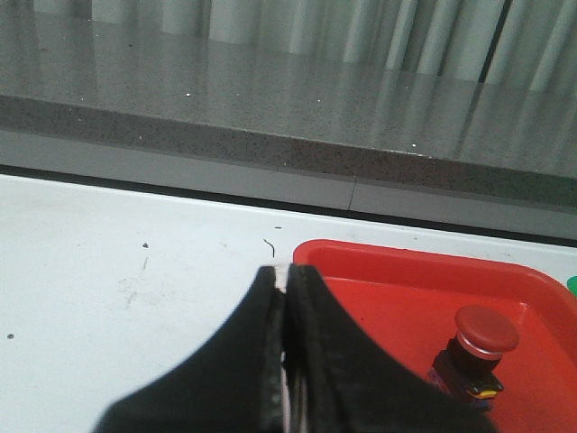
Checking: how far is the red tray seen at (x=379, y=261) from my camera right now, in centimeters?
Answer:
Roughly 42.5 centimeters.
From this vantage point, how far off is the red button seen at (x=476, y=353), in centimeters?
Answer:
Roughly 27.0 centimeters.
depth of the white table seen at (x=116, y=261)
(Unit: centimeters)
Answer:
Roughly 40.7 centimeters.
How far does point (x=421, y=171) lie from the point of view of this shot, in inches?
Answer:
Roughly 20.6 inches.
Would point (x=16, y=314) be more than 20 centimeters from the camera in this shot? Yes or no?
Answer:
Yes.
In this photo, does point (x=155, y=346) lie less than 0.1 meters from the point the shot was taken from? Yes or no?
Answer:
No.
